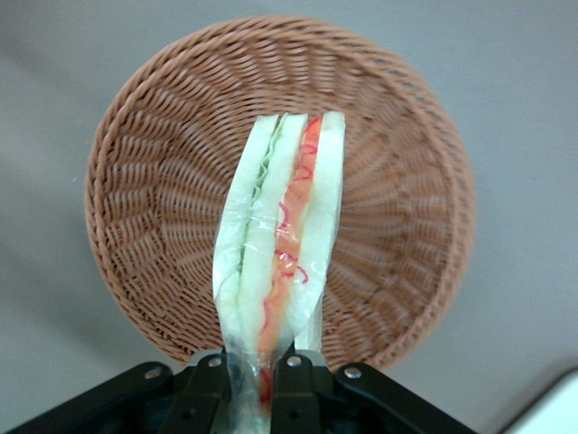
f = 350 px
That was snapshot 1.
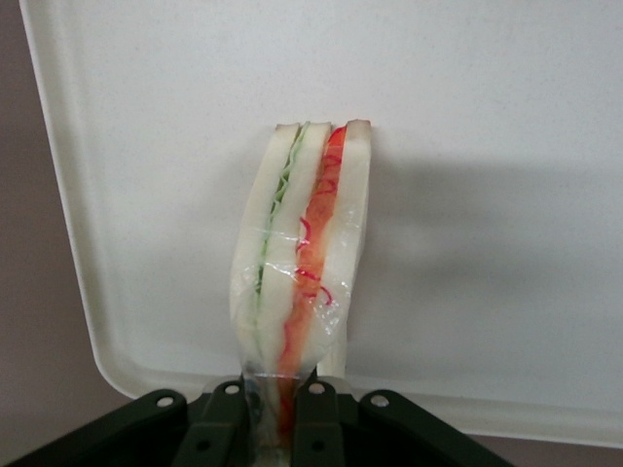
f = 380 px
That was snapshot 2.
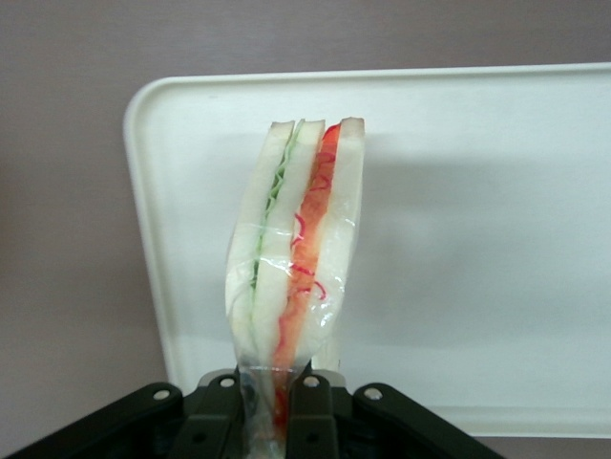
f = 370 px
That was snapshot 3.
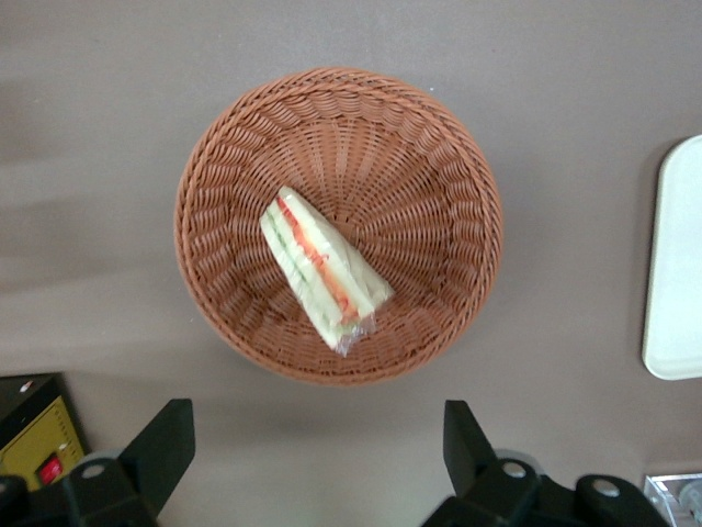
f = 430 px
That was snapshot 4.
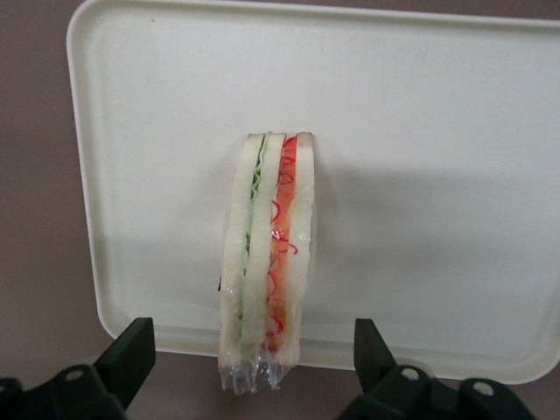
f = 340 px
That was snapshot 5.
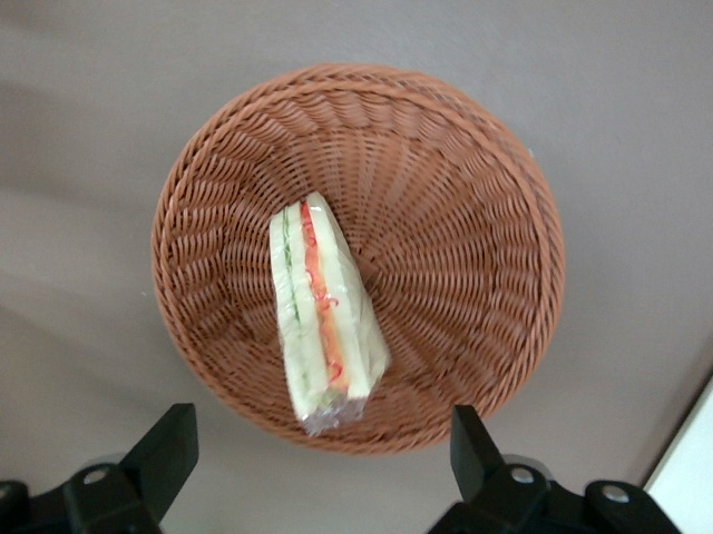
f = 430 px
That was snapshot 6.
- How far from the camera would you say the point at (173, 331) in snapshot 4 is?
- 47.5cm.
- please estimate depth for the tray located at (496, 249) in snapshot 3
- 24.9cm.
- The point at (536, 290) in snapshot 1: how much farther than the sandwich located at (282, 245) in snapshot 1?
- 17.1cm.
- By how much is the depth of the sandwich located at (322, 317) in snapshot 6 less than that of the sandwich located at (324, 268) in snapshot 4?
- 7.4cm.
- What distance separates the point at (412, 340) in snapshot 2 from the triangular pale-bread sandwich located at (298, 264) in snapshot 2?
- 12.4cm.
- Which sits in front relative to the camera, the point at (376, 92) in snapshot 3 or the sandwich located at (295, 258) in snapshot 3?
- The sandwich located at (295, 258) in snapshot 3.
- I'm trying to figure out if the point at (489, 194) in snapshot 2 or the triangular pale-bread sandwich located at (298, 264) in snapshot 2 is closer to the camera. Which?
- The triangular pale-bread sandwich located at (298, 264) in snapshot 2.
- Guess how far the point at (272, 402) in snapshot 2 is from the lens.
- 12.4cm.
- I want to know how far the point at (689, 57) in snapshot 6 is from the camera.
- 29.1cm.
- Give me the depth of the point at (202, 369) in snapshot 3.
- 29.4cm.
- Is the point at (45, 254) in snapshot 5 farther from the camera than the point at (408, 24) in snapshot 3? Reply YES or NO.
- YES.
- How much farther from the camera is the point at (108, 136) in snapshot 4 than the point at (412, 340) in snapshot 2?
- 17.1cm.
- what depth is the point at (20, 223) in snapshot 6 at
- 37.2cm.
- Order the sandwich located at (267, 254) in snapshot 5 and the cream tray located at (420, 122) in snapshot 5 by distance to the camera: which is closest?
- The sandwich.
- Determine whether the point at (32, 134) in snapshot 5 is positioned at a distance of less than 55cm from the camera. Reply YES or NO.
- YES.
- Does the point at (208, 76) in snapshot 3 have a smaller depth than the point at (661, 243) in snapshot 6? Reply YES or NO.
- YES.
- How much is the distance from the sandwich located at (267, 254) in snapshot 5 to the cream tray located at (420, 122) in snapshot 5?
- 14.0cm.
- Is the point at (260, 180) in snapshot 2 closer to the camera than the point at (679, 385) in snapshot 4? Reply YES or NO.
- YES.
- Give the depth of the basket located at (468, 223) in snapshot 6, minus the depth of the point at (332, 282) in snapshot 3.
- 18.8cm.
